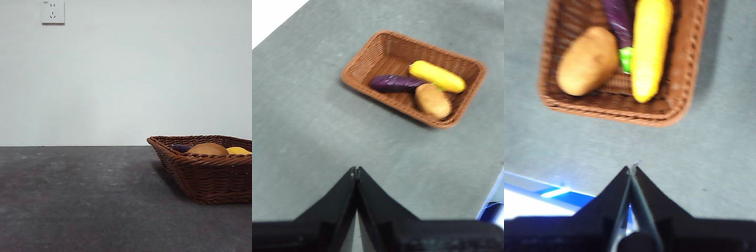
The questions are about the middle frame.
The real-world length of the yellow vegetable at [437, 76] comes to approximately 13.8 cm.
The true width of the yellow vegetable at [437, 76] is 4.5 cm.
The eggplant at [394, 82] is roughly 4.0 cm across.
